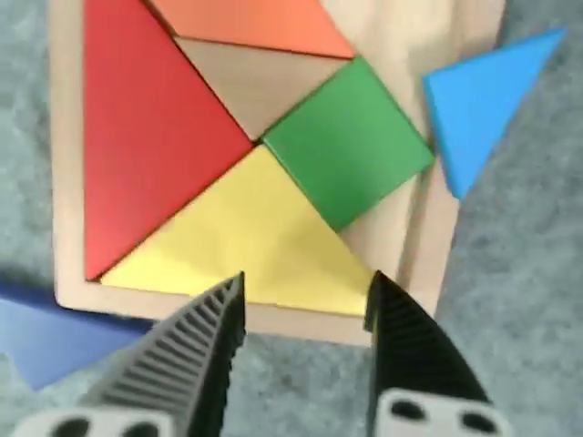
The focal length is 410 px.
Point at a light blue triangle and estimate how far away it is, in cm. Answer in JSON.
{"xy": [474, 101], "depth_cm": 10.9}
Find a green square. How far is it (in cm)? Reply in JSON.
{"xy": [346, 155], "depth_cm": 12.2}
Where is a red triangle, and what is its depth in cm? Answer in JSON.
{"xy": [147, 137], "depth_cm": 12.4}
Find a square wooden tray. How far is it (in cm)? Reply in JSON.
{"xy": [68, 182], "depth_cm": 12.8}
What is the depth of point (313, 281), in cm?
13.6
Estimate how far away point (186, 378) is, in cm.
8.5
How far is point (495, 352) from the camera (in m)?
0.143
